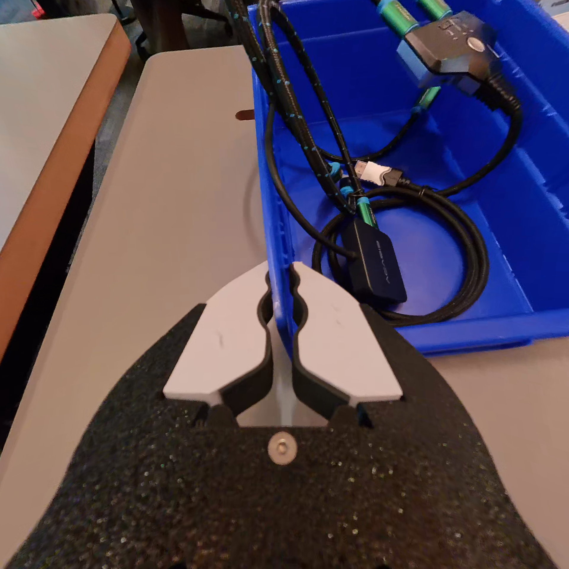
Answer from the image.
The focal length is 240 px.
the green HDMI plug located at 366,212 depth (from camera):
199 millimeters
the blue bin located at 461,335 depth from viewpoint:
138 millimeters
the green HDMI plug located at 366,212 / the dark switch box located at 374,265 distance:
53 millimeters
farther item, the dark switch box located at 374,265 vs the loose silver plug located at 374,172:
The loose silver plug
